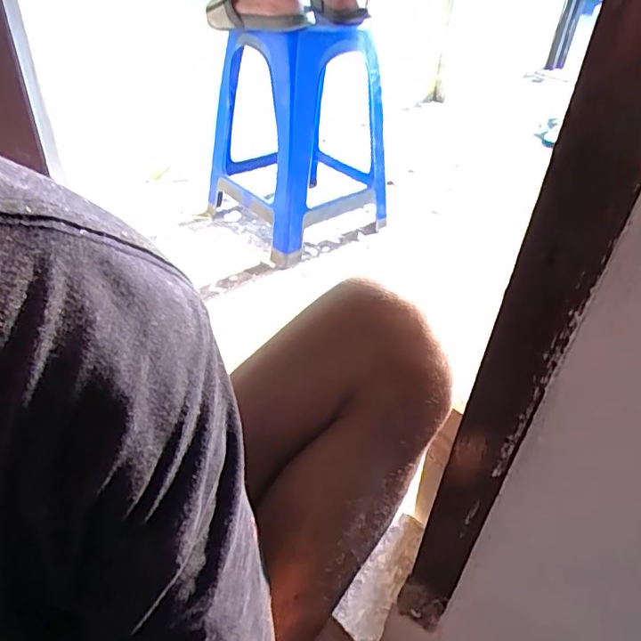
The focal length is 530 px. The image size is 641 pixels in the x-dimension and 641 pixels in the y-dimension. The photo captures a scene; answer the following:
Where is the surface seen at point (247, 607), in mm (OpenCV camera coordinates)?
(-37, 146, 271)

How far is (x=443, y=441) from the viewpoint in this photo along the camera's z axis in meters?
0.463

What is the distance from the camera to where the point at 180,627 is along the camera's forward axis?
0.766ft

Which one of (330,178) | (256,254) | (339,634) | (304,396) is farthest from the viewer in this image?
(330,178)

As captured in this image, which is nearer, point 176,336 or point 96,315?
point 96,315

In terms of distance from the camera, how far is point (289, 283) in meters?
1.223

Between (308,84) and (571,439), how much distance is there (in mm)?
1054

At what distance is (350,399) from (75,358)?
0.232m

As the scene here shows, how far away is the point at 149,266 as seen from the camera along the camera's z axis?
0.609 feet

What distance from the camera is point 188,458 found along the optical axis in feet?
0.660

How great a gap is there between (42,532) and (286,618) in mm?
227

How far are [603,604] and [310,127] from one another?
1.146 m

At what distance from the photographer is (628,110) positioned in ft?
0.611

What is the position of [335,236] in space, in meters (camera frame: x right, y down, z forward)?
(0.039, -0.221, 1.398)

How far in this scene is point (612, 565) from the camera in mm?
220

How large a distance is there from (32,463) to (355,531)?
9.71 inches

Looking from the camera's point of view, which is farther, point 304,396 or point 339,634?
point 339,634

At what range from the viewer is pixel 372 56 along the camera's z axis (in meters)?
1.138

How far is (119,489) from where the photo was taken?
7.14 inches

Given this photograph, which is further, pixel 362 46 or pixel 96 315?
pixel 362 46

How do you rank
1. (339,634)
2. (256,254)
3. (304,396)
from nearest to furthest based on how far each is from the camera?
(304,396) → (339,634) → (256,254)

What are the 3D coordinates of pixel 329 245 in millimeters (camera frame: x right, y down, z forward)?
(23, -184, 1307)

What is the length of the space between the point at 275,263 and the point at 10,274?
107.5 cm
